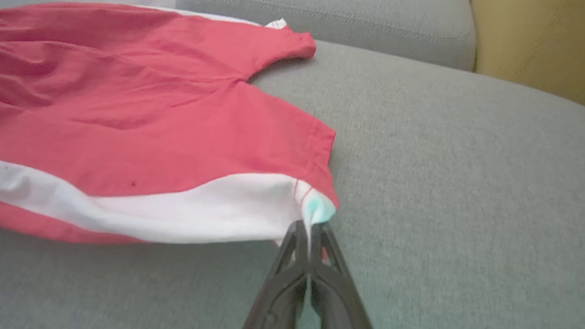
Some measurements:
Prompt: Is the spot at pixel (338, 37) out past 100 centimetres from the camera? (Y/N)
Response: N.

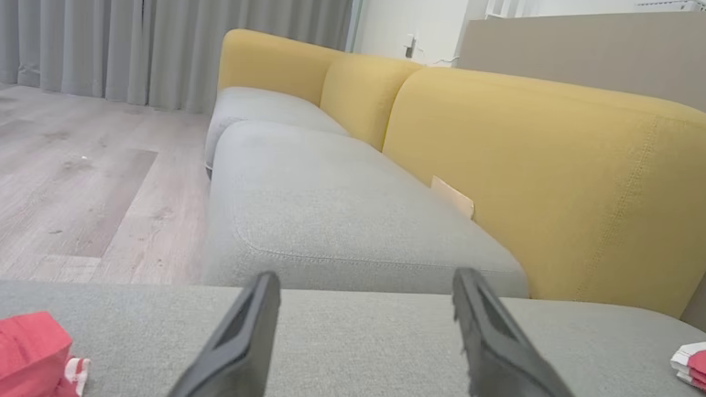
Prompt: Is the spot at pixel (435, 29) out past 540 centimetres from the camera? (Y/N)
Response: N.

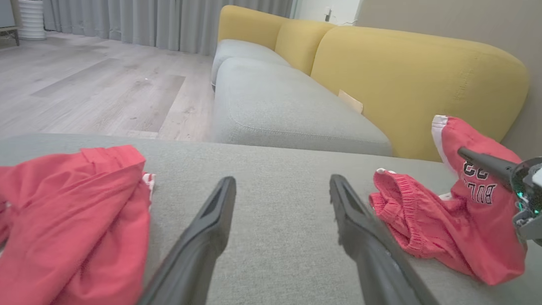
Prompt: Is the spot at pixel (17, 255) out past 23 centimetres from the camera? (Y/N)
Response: N.

